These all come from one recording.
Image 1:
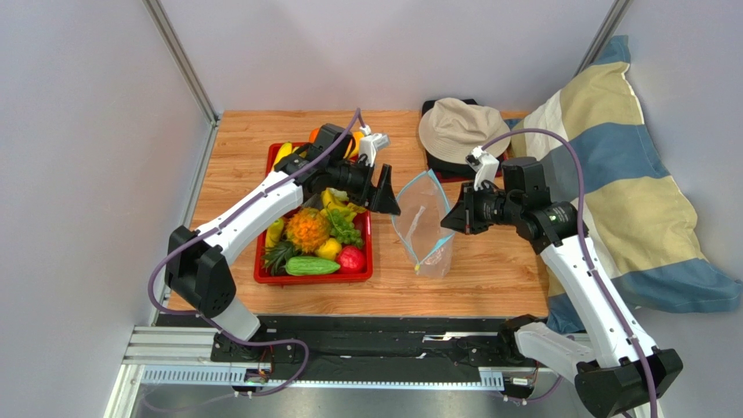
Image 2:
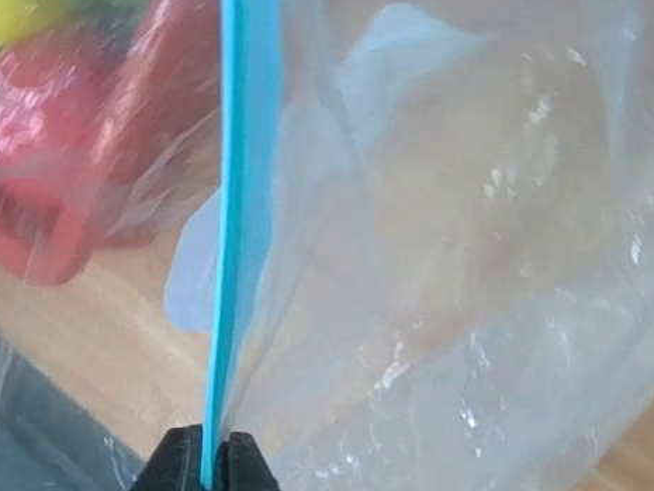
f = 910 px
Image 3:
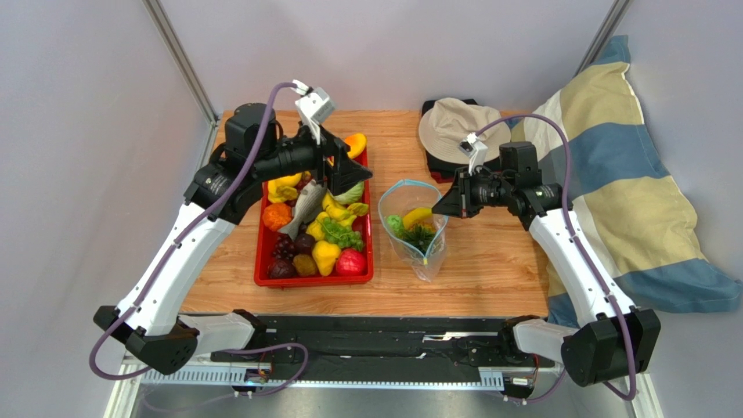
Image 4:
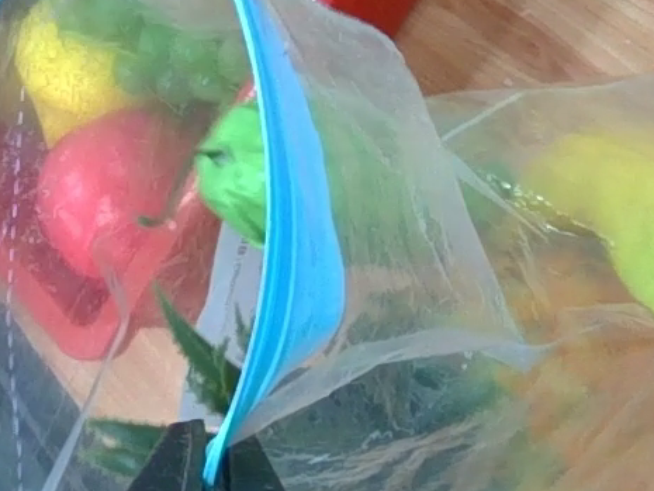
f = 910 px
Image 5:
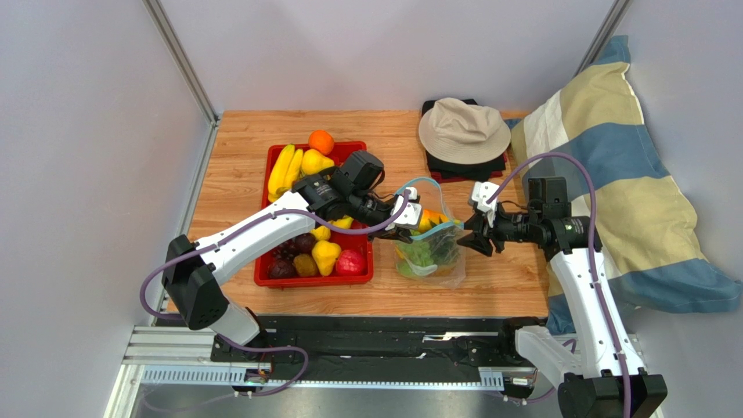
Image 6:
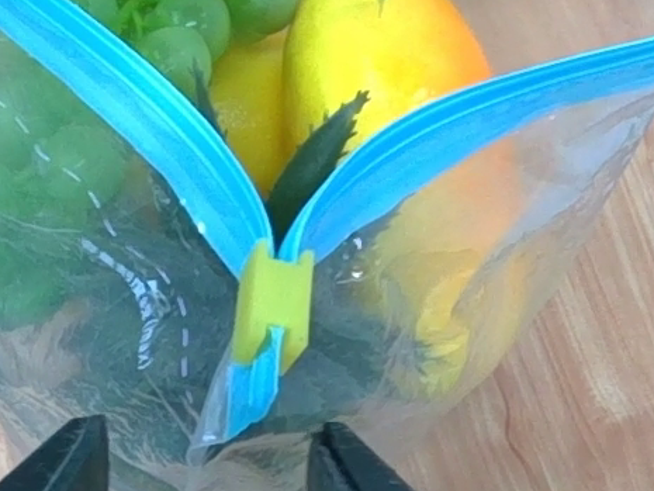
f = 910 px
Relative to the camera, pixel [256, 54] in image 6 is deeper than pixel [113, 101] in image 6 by 12 centimetres.
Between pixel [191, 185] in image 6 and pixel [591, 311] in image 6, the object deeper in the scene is pixel [591, 311] in image 6.
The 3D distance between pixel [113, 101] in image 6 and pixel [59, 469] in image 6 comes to 5 centimetres.
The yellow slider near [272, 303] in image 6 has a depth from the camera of 12 centimetres.
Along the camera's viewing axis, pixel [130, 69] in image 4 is 19 centimetres out.
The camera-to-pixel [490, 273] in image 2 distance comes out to 34 centimetres.
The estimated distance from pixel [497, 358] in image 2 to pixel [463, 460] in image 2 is 4 centimetres.
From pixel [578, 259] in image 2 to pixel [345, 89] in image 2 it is 10 centimetres.
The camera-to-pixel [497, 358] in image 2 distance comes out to 34 centimetres.
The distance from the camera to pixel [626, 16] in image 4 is 36 centimetres.
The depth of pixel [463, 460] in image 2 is 35 centimetres.
